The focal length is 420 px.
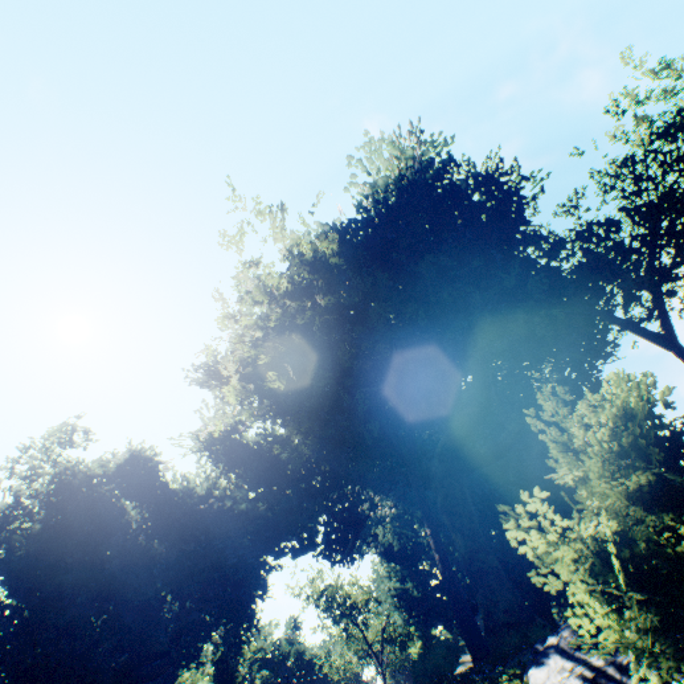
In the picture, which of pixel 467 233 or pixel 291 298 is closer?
pixel 467 233

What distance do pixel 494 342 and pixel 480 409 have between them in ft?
13.4

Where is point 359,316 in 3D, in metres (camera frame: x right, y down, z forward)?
(0.93, -1.26, 22.73)

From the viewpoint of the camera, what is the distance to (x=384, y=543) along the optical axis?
32992 mm

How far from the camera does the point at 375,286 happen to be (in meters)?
24.5

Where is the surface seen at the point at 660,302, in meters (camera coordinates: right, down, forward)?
(12.98, -1.56, 17.27)

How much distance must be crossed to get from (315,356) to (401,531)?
55.6 feet

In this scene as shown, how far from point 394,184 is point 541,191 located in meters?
6.99

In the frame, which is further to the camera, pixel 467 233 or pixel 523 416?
pixel 523 416

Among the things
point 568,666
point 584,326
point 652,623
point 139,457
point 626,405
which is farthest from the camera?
point 139,457

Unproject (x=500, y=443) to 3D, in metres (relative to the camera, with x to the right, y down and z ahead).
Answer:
(10.22, 6.61, 26.70)

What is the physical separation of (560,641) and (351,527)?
18.9m

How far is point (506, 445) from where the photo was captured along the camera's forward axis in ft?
87.6

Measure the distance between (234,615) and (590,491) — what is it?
3978cm

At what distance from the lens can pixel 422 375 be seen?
23588 millimetres

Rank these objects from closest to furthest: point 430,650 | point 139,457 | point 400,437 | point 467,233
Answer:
point 430,650 < point 467,233 < point 400,437 < point 139,457

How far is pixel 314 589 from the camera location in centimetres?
5311

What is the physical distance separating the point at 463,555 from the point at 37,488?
108ft

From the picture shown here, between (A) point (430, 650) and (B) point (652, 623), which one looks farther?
(A) point (430, 650)

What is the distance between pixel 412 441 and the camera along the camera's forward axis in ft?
75.2

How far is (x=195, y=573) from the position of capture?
32.6 m

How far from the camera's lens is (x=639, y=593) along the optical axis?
3.32 m

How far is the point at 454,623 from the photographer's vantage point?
33.7m
